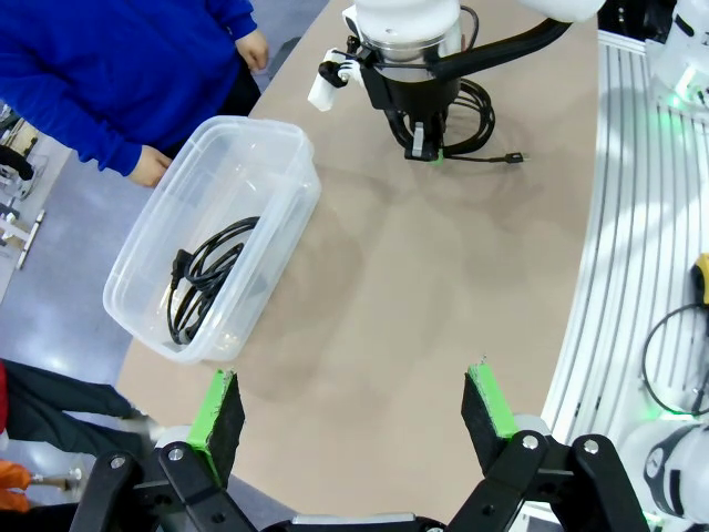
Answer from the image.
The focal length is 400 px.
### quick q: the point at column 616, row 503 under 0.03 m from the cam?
No.

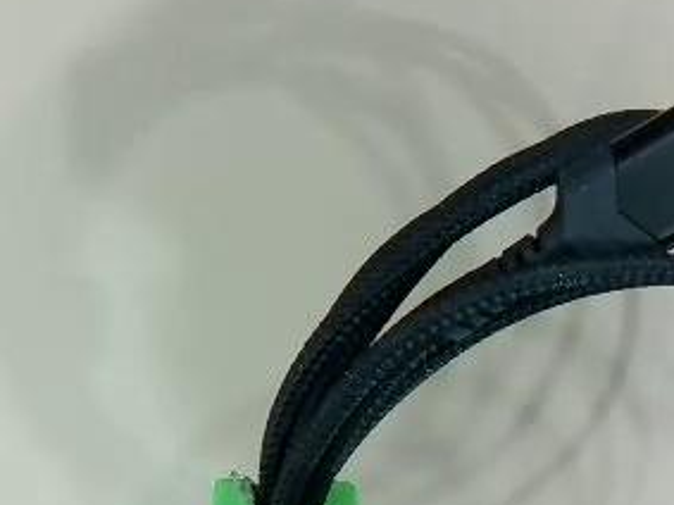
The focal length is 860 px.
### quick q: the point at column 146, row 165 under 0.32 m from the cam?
Yes.

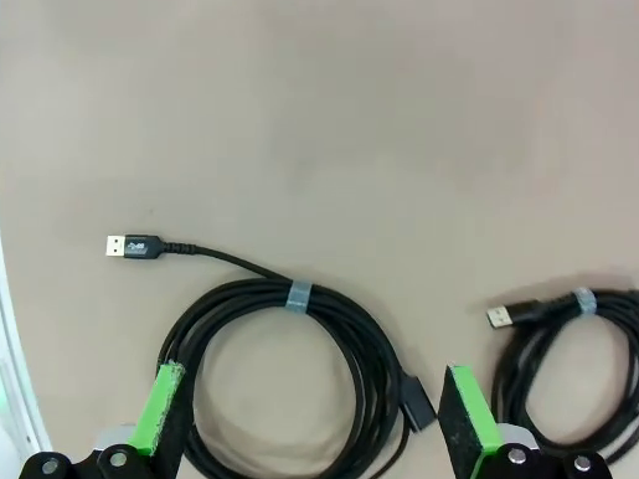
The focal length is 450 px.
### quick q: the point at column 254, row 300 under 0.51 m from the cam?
Yes.

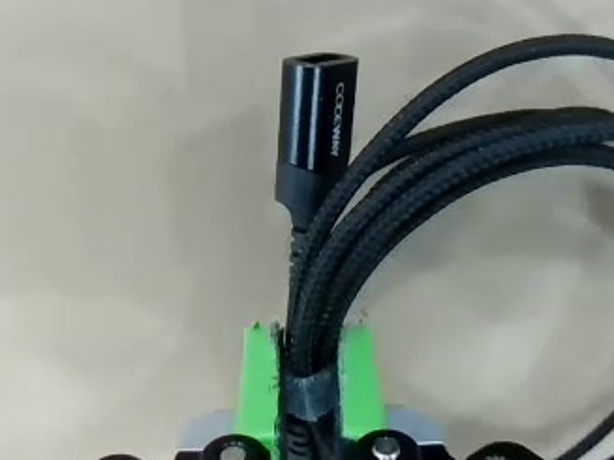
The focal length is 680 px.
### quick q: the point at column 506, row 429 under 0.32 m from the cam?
Yes.

